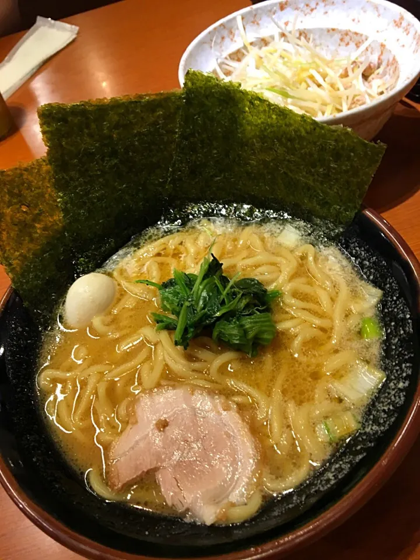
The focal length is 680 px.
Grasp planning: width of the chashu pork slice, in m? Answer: 0.062 metres.
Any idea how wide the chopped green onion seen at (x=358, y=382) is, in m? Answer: 0.017 metres.
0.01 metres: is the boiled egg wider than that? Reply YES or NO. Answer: YES.
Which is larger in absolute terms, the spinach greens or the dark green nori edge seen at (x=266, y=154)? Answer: The dark green nori edge.
